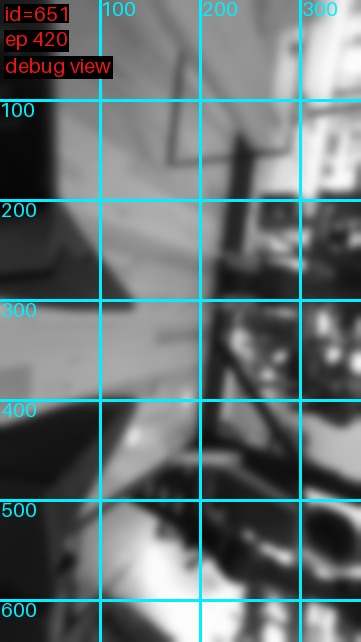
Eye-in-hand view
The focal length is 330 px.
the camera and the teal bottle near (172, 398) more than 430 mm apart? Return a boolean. true
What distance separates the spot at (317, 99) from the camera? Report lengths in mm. 3873 mm
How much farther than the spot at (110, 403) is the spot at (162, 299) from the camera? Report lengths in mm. 444 mm
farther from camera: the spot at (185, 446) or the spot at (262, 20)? the spot at (185, 446)
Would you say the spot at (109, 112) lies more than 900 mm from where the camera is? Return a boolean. false
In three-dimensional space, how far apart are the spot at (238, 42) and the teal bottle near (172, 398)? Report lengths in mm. 470 mm
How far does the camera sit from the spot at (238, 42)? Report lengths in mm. 313 mm
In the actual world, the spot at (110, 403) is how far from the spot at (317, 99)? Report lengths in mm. 4964 mm
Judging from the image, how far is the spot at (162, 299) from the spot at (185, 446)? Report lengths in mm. 354 mm
